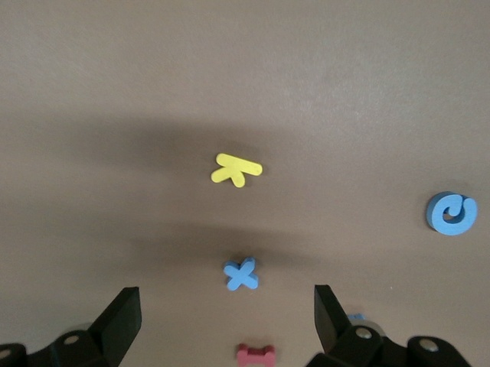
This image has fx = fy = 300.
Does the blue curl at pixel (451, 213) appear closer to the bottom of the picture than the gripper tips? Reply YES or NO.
NO.
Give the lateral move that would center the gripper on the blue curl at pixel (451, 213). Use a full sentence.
For the fingers to line up with the blue curl at pixel (451, 213), the hand should shift 16.0 cm to the right.
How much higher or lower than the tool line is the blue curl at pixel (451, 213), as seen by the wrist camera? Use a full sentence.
To line the gripper up with the blue curl at pixel (451, 213) in its own frame, it must move 3.3 cm up.
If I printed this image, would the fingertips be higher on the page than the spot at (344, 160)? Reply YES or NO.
NO.
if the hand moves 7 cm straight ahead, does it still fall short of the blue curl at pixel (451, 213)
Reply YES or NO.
NO
